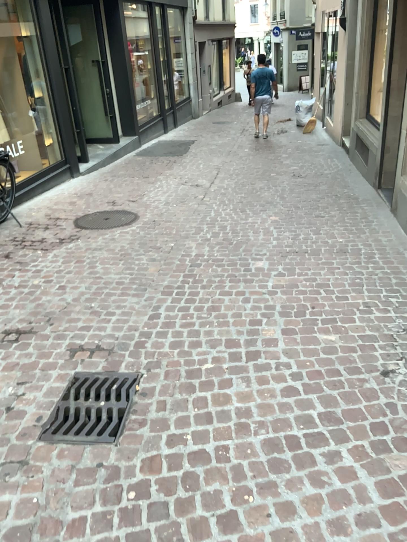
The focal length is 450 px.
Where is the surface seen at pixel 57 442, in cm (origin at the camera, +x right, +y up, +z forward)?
(-67, -82, 211)

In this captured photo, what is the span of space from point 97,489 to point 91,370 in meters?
0.85

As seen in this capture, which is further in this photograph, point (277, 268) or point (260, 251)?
point (260, 251)

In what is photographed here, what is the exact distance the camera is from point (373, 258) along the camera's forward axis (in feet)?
12.4

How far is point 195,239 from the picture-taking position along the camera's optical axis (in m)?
4.51

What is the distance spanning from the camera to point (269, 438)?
6.62 ft

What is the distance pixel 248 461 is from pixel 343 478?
15.1 inches

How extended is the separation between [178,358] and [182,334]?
9.8 inches

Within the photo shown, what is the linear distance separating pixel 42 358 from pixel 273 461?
154 cm

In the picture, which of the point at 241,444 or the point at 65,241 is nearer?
the point at 241,444

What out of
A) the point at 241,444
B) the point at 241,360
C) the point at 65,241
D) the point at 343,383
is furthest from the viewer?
the point at 65,241

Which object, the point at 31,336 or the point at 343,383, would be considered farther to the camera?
the point at 31,336

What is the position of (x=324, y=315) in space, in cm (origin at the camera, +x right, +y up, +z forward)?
(79, -33, 295)

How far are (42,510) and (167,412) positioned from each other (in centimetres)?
69

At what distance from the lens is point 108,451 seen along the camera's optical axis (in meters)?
2.04

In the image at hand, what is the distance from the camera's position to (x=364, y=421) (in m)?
2.05

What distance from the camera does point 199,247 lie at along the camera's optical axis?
429cm

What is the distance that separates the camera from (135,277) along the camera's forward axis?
12.3ft

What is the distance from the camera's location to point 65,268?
156 inches

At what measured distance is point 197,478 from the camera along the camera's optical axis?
72.9 inches

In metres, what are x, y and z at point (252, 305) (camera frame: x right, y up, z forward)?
(0.35, -0.28, 3.17)

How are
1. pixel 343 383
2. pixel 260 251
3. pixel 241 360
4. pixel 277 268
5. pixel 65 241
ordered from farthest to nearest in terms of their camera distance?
pixel 65 241 > pixel 260 251 > pixel 277 268 > pixel 241 360 > pixel 343 383

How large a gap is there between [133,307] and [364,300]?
161 cm
